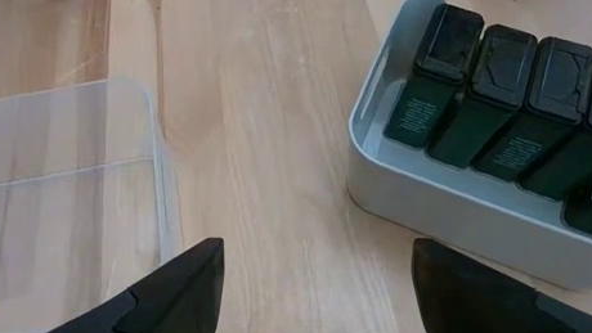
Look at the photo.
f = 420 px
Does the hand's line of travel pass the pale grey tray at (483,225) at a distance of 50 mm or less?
No
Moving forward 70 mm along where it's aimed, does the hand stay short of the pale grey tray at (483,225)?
Yes
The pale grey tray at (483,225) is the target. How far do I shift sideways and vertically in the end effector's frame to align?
Right: 104 mm, down: 50 mm
